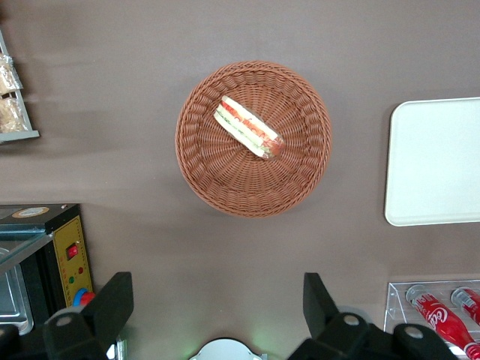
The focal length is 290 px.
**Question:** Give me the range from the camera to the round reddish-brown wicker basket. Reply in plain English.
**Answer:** The image puts the round reddish-brown wicker basket at a depth of 60.6 cm.

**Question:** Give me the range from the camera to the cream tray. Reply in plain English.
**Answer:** The image puts the cream tray at a depth of 60.7 cm.

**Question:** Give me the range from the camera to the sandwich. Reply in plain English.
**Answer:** The image puts the sandwich at a depth of 49.3 cm.

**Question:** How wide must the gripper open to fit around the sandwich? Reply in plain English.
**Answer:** A gripper closing on the sandwich needs an opening of about 4.9 cm.

